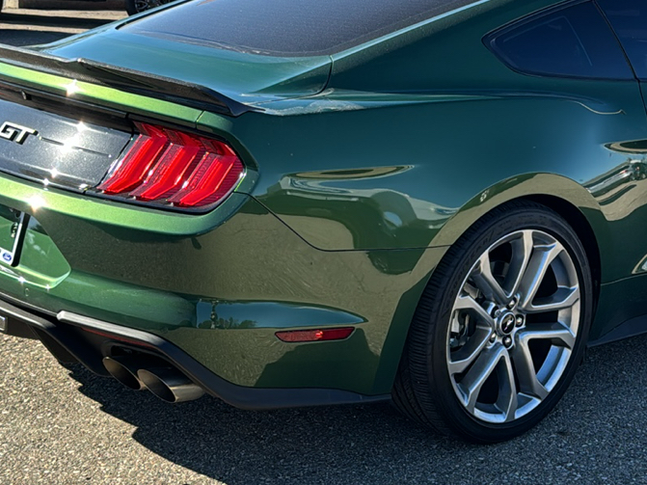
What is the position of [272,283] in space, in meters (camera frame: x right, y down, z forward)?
(-0.13, 0.11, 2.98)

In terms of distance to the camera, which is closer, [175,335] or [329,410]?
[175,335]

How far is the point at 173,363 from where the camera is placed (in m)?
2.96

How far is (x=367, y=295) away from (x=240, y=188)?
19.0 inches

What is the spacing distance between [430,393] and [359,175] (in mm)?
719

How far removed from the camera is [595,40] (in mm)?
3787

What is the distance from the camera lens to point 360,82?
320 centimetres

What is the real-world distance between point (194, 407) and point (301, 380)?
0.80 metres

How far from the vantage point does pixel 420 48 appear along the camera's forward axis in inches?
132

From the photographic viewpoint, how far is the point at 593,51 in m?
3.76

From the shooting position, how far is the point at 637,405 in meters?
3.87

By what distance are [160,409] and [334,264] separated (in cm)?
106

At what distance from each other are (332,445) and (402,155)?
3.24ft

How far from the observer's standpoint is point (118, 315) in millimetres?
3001

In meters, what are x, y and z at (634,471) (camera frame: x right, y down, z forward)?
(0.93, 0.68, 3.40)

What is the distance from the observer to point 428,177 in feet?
10.3

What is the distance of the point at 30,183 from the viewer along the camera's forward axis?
3.24 metres

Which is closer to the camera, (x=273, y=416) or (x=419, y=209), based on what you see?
(x=419, y=209)

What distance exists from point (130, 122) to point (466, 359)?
4.00ft

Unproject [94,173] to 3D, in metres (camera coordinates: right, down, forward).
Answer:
(-0.61, -0.19, 3.10)
